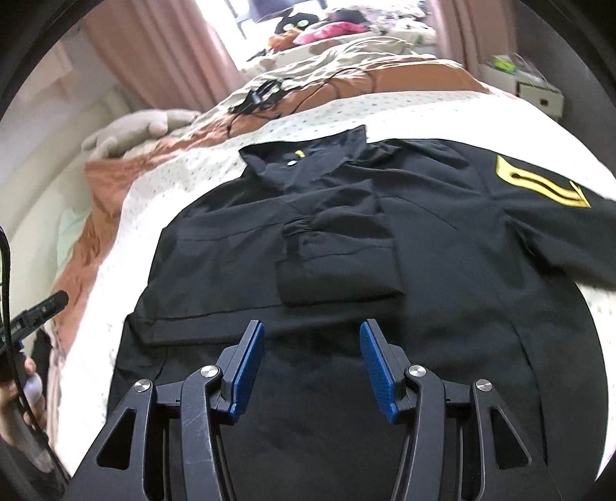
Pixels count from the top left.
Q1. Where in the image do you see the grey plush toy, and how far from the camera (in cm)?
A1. x=131, y=131, 66.7 cm

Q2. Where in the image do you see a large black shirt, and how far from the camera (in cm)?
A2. x=424, y=270, 19.6 cm

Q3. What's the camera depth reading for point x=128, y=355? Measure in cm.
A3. 24.8 cm

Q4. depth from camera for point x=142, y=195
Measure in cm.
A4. 58.9 cm

